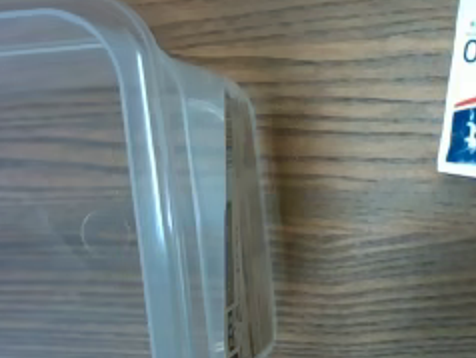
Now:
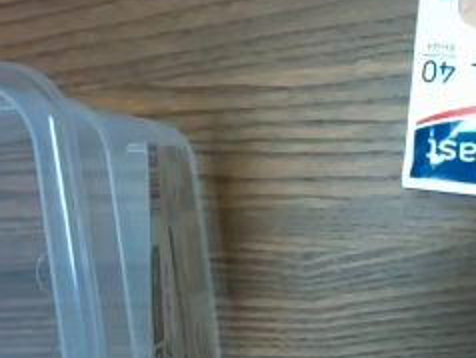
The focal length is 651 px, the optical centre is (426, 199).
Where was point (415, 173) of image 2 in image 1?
[451, 157]
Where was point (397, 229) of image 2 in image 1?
[423, 214]
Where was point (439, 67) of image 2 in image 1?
out of view
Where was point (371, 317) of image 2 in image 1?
[392, 304]
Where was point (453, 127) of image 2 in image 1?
out of view
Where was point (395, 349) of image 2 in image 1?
[416, 338]
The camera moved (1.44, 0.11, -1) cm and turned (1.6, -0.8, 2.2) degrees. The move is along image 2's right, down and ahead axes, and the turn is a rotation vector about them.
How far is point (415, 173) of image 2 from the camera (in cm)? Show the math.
Match in image 1: (451, 157)
Lens distortion: small
Corrected for the turn = (451, 157) rotated by (-1.6, 0.8, -2.2) degrees = (459, 174)
Shift in x = 459 - 415 = 44 px
Pixels from centre = 459 - 426 = 33 px
Depth = (focal length * move right - pixels from centre * move ahead) / shift = (651 * 1.44 - 33 * (-1)) / 44 = (937.44 - (-33)) / 44 = 970.44 / 44 = 22.1 cm
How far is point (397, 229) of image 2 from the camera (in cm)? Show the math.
Match in image 1: (423, 214)
Lens distortion: small
Corrected for the turn = (423, 214) rotated by (-1.6, 0.8, -2.2) degrees = (433, 232)
Shift in x = 433 - 397 = 36 px
Pixels from centre = 433 - 426 = 7 px
Depth = (focal length * move right - pixels from centre * move ahead) / shift = (651 * 1.44 - 7 * (-1)) / 36 = (937.44 - (-7)) / 36 = 944.44 / 36 = 26.2 cm
